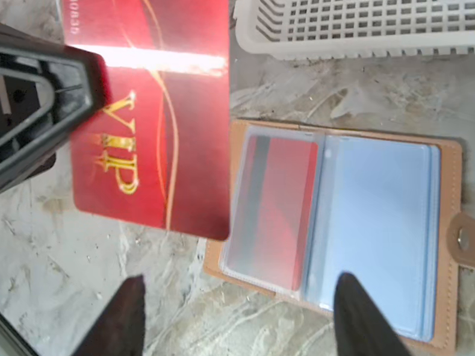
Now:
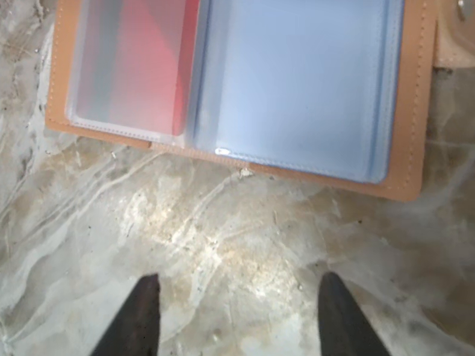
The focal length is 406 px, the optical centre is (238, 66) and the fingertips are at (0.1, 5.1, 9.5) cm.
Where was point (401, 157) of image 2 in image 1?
[441, 325]
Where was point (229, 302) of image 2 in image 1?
out of view
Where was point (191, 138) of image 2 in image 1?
[303, 294]
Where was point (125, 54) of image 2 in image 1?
[261, 230]
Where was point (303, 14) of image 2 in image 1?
[376, 219]
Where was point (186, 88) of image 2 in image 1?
[302, 259]
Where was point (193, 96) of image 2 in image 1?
[306, 264]
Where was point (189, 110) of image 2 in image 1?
[303, 274]
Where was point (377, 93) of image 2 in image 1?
[424, 277]
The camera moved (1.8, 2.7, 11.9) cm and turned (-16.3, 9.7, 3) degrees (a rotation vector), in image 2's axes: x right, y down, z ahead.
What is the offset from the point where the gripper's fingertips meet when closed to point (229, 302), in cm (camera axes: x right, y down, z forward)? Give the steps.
In image 1: out of view, so can't triangulate
Depth by eye ~ 15.3 cm
Right of the camera ~ -0.4 cm
Down from the camera ~ 8.3 cm
From the fingertips = (right, down, depth) - fingertips = (-0.4, 8.3, 15.3) - (0.1, 5.1, 9.5) = (-0.5, 3.2, 5.8) cm
If I closed now, would that point be between the fingertips? no
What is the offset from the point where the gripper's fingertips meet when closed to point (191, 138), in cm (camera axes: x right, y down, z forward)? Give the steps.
In image 1: (303, 294)
Lens distortion: small
Corrected for the turn = (303, 294) rotated by (16.3, -9.7, -3) degrees = (238, 156)
Shift in x = 238 - 191 = 47 px
Pixels from centre = 238 - 238 = 0 px
Depth = (focal length * move right - pixels from centre * move ahead) / shift = (406 * 1.8 - 0 * 11.9) / 47 = (730.8 - 0) / 47 = 730.8 / 47 = 15.5 cm
Right of the camera ~ -1.8 cm
Down from the camera ~ 2.6 cm
From the fingertips = (right, down, depth) - fingertips = (-1.8, 2.6, 15.5) - (0.1, 5.1, 9.5) = (-1.9, -2.5, 6.0) cm
If I closed now, would that point be between the fingertips? no
